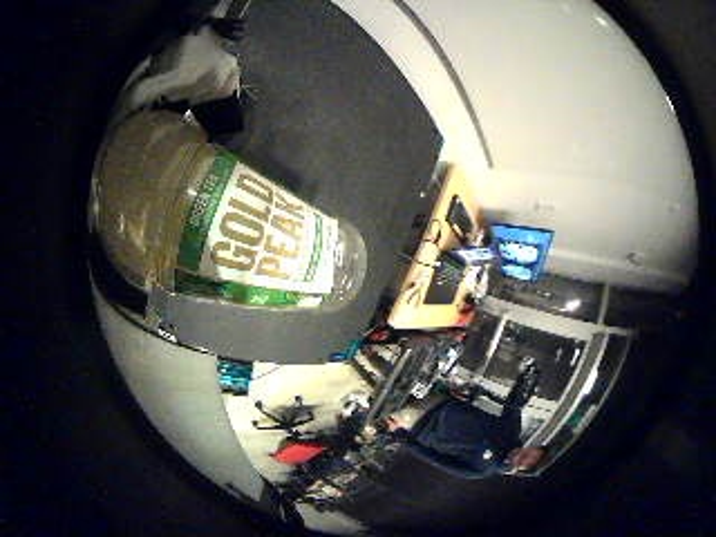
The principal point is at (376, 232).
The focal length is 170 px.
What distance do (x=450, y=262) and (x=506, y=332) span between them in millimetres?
3553

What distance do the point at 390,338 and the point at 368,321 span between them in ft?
4.07

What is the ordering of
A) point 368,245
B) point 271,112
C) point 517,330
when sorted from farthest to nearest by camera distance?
point 517,330
point 368,245
point 271,112

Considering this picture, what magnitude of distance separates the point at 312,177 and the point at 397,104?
360 millimetres

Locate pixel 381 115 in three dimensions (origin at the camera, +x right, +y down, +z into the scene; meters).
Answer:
(-0.017, -0.312, 0.416)

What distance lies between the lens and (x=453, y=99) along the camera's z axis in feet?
1.62

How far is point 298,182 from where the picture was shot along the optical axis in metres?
0.30

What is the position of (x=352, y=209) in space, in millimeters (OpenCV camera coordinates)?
(-81, -45, 389)

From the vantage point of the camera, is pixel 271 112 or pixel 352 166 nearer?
pixel 271 112

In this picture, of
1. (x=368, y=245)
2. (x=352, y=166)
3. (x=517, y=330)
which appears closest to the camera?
(x=352, y=166)

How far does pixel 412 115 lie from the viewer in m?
0.50

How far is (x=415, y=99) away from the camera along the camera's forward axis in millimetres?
506

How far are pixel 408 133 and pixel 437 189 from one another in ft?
1.87

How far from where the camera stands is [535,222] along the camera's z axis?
0.87 meters

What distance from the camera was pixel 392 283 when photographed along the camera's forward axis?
111.8cm

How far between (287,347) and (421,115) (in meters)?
0.79

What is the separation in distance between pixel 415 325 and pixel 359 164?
2.136 ft

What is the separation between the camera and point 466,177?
0.84m

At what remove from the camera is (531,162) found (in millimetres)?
554

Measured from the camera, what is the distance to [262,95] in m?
0.22

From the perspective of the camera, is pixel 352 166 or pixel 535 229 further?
pixel 535 229

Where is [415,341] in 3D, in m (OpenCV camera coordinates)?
(0.108, 0.441, 0.589)

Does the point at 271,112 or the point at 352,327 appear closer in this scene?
the point at 271,112
